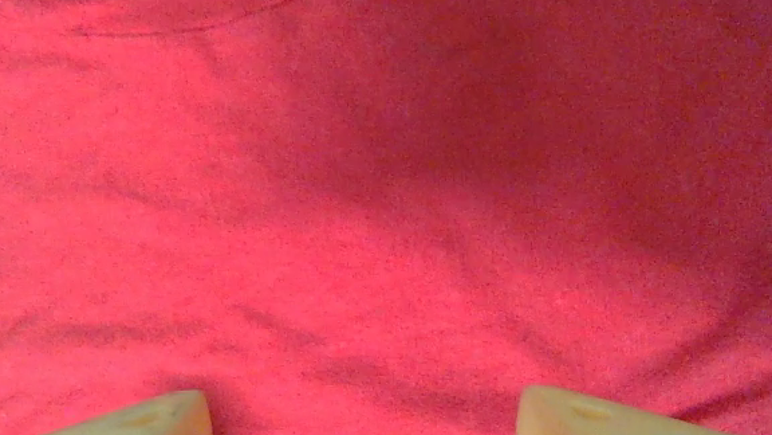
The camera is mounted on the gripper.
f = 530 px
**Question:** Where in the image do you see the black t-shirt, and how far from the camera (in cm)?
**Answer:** There isn't a black t-shirt in this view.

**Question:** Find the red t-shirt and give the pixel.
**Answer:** column 354, row 160

